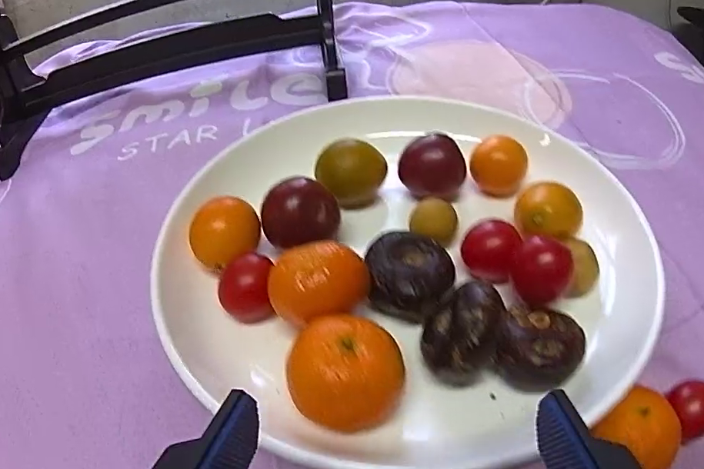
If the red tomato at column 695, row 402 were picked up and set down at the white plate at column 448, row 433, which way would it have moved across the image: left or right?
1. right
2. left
2

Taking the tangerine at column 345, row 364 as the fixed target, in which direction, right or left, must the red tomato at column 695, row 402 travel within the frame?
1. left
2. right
1

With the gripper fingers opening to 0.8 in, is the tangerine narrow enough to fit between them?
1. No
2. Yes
1

